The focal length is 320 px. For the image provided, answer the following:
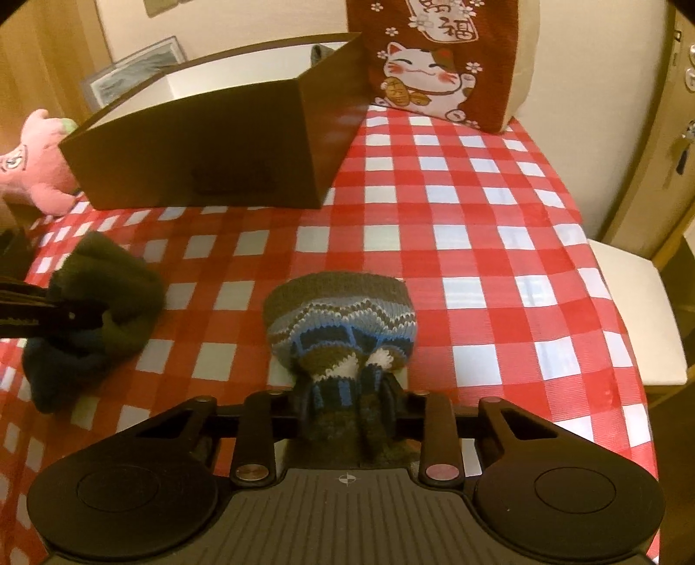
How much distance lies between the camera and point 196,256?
258 millimetres

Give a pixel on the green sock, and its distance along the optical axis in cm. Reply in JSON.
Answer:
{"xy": [100, 286], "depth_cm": 18.1}

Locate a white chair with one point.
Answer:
(634, 304)

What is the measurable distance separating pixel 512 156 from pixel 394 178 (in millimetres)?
149

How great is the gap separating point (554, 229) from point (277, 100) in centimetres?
24.4

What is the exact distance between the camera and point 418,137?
33.8 cm

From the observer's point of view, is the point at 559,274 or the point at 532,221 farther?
the point at 532,221

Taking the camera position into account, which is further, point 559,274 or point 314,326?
point 559,274

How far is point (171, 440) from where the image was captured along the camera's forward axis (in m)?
0.062

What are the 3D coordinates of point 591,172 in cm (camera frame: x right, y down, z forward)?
(63.2, -32.8, 60.9)

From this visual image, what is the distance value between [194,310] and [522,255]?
9.91 inches

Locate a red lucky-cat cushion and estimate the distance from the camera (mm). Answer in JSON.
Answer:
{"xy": [434, 60], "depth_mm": 303}

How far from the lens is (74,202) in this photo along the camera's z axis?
36.4 centimetres

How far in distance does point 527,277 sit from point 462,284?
53 mm

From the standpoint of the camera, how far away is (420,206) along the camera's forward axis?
0.871 ft

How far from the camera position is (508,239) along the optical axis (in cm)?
23.3

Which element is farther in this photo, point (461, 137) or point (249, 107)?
point (461, 137)

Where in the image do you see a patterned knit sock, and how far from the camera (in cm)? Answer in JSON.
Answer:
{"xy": [342, 313], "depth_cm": 14.5}

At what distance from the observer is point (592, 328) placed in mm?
173

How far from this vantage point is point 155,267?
0.849ft

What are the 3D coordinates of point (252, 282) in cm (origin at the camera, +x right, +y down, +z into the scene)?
(-6.9, -1.3, 23.4)
